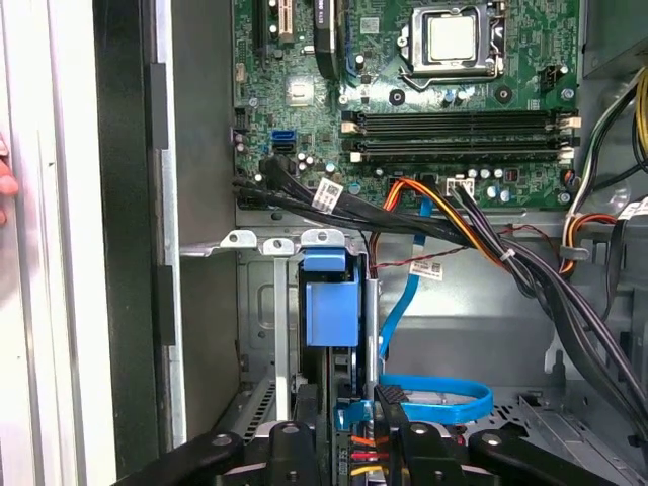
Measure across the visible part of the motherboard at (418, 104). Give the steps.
True size ≈ 24.4 cm
Edges: (235, 104), (575, 104)
Size in pixels = 575 - 235 = 340 px
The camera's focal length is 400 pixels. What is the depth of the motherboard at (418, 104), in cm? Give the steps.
Distance = focal length * true size / size in pixels = 400 * 24.4 / 340 = 28.7 cm
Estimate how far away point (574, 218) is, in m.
0.271
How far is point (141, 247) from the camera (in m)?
0.150
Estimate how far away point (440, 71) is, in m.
0.282
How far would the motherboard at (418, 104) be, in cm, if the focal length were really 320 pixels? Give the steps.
Distance = focal length * true size / size in pixels = 320 * 24.4 / 340 = 23.0 cm
